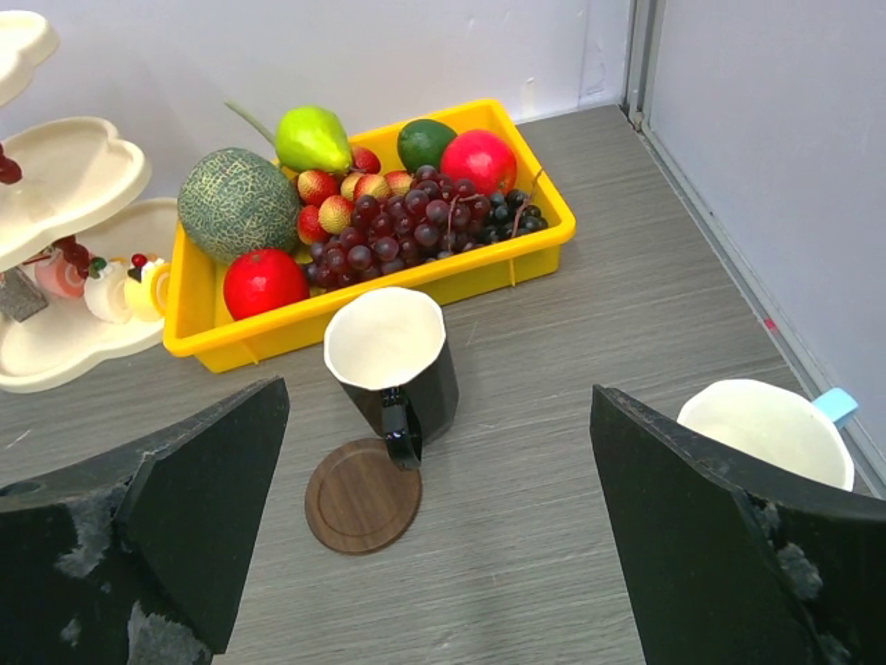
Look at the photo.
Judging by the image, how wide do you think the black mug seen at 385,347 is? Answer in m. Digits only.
0.072
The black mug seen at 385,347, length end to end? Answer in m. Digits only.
0.118
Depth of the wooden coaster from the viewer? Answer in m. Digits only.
0.401
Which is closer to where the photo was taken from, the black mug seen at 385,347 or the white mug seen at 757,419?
white mug
